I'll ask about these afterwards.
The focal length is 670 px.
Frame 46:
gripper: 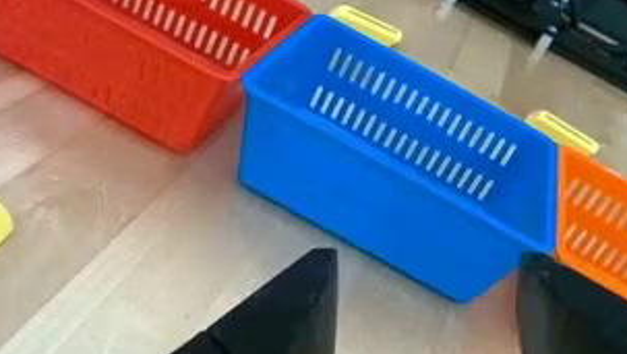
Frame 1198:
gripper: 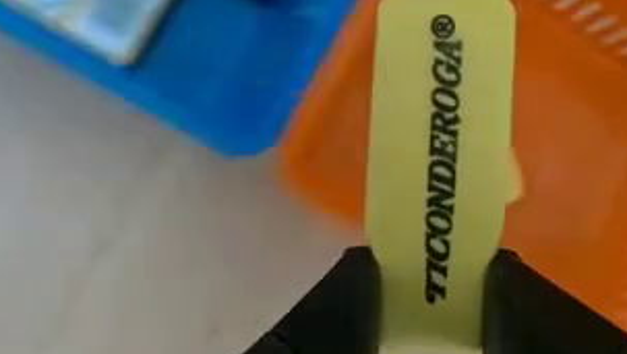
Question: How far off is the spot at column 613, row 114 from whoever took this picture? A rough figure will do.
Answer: Around 23 cm.

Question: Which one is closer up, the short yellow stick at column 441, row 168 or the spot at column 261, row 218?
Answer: The short yellow stick at column 441, row 168 is nearer the lens.

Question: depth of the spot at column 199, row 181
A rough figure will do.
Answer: Close to 20 cm.

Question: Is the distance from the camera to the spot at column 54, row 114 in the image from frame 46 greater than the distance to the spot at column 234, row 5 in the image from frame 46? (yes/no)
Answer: no

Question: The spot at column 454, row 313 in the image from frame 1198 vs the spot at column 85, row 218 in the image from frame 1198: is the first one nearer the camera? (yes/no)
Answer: yes

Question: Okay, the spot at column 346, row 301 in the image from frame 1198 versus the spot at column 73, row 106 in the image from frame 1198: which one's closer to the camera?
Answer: Should be the spot at column 346, row 301 in the image from frame 1198.

